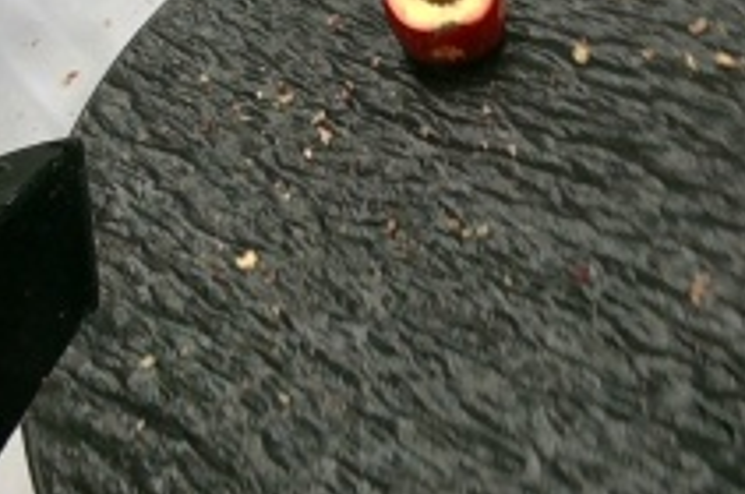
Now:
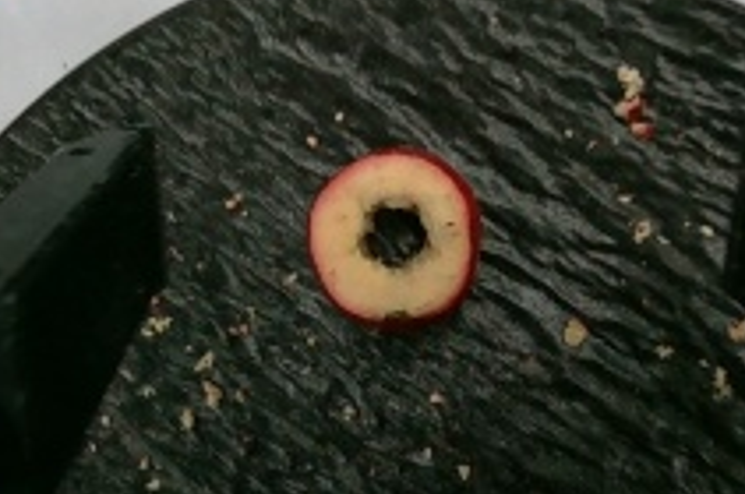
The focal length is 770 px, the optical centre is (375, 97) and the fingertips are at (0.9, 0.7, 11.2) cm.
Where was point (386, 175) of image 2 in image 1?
out of view
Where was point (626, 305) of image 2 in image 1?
[616, 30]
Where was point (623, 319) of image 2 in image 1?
[614, 39]
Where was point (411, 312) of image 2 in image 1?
[458, 20]
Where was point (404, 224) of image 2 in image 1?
out of view
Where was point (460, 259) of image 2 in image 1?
out of view
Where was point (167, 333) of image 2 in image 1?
[290, 104]
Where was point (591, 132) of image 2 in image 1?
out of view
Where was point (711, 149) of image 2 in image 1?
out of view
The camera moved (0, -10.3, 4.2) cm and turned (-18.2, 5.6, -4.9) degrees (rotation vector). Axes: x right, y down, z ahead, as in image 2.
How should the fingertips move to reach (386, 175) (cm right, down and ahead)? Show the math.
Match in image 1: out of view, so can't triangulate
Estimated depth ≈ 12.4 cm
Right of the camera = (x − centre x) × depth ÷ focal length = (386 − 375) × 12.4 ÷ 770 = 0.2 cm
Down from the camera = (y − centre y) × depth ÷ focal length = (175 − 97) × 12.4 ÷ 770 = 1.3 cm
From the fingertips = (right, down, depth) − fingertips = (0.2, 1.3, 12.4) − (0.9, 0.7, 11.2) = (-0.7, 0.6, 1.2) cm
Between the fingers? maybe
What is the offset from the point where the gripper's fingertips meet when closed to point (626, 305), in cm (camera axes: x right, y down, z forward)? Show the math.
Match in image 1: (616, 30)
Lens distortion: small
With the camera's turn undone = (616, 30) rotated by (18.2, -5.6, 4.9) degrees = (566, -207)
Shift in y = -207 − 305 = -512 px
Pixels from centre = -207 − 97 = -304 px
Depth = (focal length × move down − pixels from centre × move ahead) ÷ shift = (770 × (-10.3) − (-304) × 4.2) ÷ (-512) = (-7931 − (-1276.8)) ÷ (-512) = -6654.2 ÷ (-512) = 13.0 cm
Right of the camera = (x − centre x) × depth ÷ focal length = (626 − 375) × 13.0 ÷ 770 = 4.2 cm
Down from the camera = (y − centre y) × depth ÷ focal length = (305 − 97) × 13.0 ÷ 770 = 3.5 cm
From the fingertips = (right, down, depth) − fingertips = (4.2, 3.5, 13.0) − (0.9, 0.7, 11.2) = (3.3, 2.8, 1.8) cm
Between the fingers? no
